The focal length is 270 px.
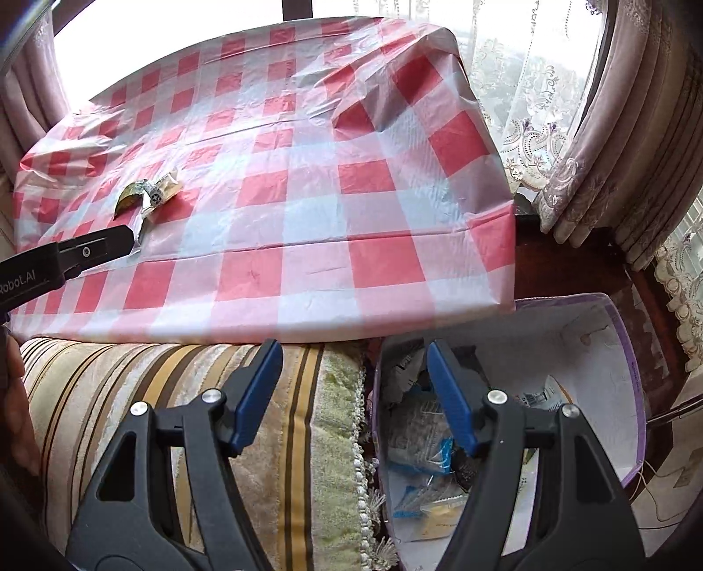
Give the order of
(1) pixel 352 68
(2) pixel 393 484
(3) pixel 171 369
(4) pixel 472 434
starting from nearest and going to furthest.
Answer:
(4) pixel 472 434 < (3) pixel 171 369 < (2) pixel 393 484 < (1) pixel 352 68

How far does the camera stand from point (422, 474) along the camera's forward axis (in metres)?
0.21

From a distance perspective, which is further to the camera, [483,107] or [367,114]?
[483,107]

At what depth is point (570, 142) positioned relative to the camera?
718 mm

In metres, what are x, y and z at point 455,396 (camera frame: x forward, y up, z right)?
(0.079, -0.041, 0.033)

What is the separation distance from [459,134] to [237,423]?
0.29 metres

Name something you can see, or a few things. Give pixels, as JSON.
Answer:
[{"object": "purple-rimmed box", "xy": [633, 387]}]

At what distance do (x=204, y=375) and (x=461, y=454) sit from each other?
9.49 inches

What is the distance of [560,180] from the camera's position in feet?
2.57

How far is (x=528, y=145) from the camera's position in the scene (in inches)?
30.91

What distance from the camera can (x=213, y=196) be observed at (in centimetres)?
27.2

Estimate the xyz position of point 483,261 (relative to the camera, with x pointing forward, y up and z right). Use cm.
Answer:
(21.6, 1.0, 11.0)

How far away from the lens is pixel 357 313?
190 millimetres

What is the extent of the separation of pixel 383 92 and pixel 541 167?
39.60 inches

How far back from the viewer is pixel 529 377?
0.29m

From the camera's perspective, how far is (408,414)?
24.0 centimetres

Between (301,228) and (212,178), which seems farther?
(212,178)

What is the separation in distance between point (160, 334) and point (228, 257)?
9.3cm
